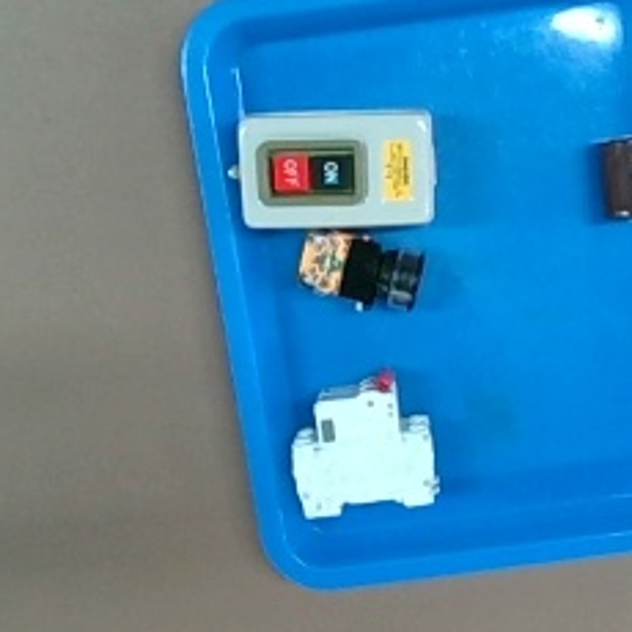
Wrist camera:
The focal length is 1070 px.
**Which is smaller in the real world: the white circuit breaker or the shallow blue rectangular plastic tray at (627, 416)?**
white circuit breaker

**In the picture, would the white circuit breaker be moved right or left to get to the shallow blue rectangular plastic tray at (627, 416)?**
right

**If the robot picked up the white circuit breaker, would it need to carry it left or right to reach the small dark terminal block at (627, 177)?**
right

